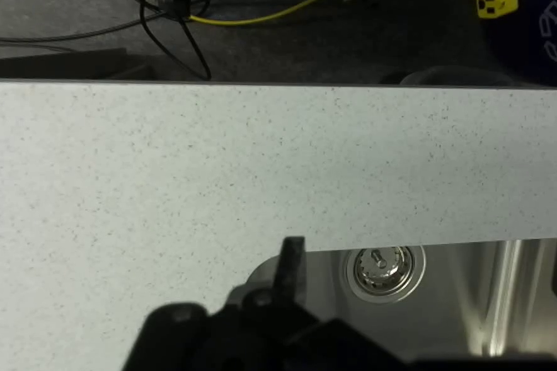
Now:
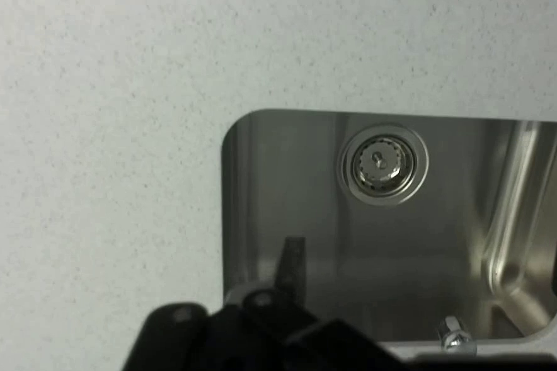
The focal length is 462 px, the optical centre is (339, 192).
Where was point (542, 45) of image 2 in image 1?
[528, 177]
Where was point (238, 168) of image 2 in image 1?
hidden
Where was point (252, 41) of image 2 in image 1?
[270, 198]
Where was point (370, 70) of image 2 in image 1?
[377, 212]
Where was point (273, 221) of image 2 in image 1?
hidden
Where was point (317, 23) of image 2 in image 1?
[328, 178]
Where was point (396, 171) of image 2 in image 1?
[395, 268]
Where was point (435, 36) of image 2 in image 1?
[433, 178]
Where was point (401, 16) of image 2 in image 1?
[403, 165]
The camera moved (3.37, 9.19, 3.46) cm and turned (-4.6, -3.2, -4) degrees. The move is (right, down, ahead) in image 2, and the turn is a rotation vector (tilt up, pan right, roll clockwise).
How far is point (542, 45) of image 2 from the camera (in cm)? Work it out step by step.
In image 1: (528, 177)
Lens distortion: small
Without the rotation = (528, 177) rotated by (4.6, 3.2, 4) degrees = (562, 153)
Shift in y = 153 − 45 = 108 px
Pixels from centre = 153 − 192 = -39 px
Depth = (focal length × move down − pixels from centre × move ahead) / shift = (462 × 9.19 − (-39) × 3.46) / 108 = (4245.78 − (-134.94)) / 108 = 4380.72 / 108 = 40.6 cm
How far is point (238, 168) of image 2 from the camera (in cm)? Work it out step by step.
In image 1: hidden, so can't triangulate
Depth ≈ 56.6 cm
